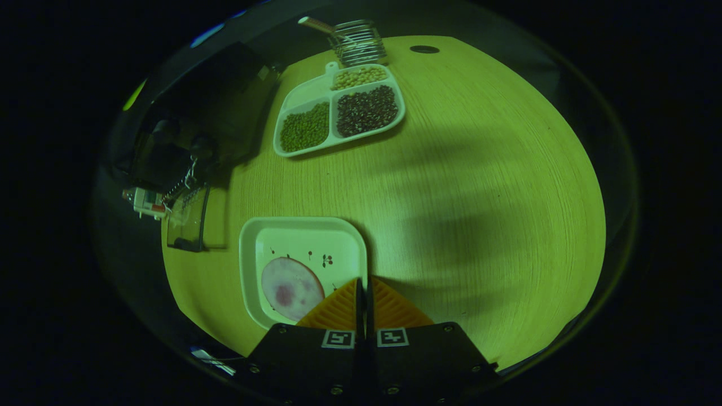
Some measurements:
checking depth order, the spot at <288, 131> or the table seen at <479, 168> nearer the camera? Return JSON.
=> {"answer": "table seen at <479, 168>"}
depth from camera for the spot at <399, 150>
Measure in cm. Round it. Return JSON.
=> {"answer_cm": 15}
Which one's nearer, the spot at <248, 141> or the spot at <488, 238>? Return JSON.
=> {"answer": "spot at <488, 238>"}
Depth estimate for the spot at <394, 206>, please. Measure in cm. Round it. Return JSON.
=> {"answer_cm": 15}
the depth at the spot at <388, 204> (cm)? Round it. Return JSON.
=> {"answer_cm": 15}
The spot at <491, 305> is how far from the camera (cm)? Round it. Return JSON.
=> {"answer_cm": 10}
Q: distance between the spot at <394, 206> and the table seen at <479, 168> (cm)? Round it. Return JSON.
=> {"answer_cm": 9}
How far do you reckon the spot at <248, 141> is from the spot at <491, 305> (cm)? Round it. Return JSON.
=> {"answer_cm": 34}
